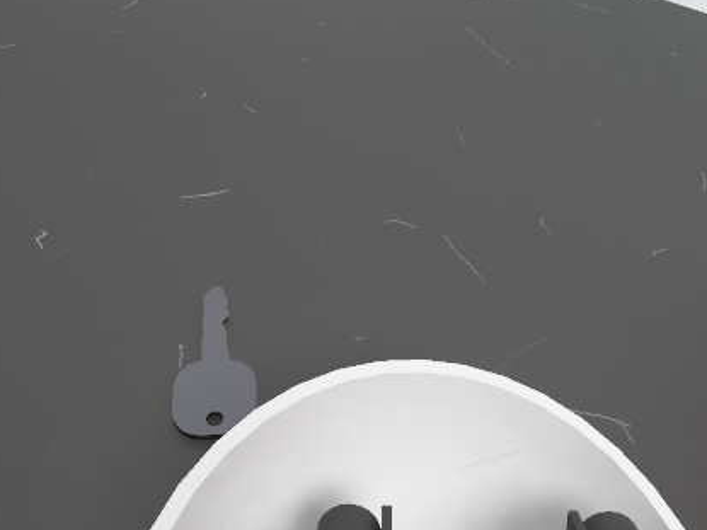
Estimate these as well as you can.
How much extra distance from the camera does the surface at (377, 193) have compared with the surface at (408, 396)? Roughly 0.081 meters.
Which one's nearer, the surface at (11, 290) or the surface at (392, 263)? The surface at (11, 290).
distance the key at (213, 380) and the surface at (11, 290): Roughly 0.061 meters.
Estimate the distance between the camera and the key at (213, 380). Roughly 0.165 meters.
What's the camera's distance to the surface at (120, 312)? Roughly 0.176 meters.
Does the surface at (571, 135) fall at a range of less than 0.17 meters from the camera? Nope.
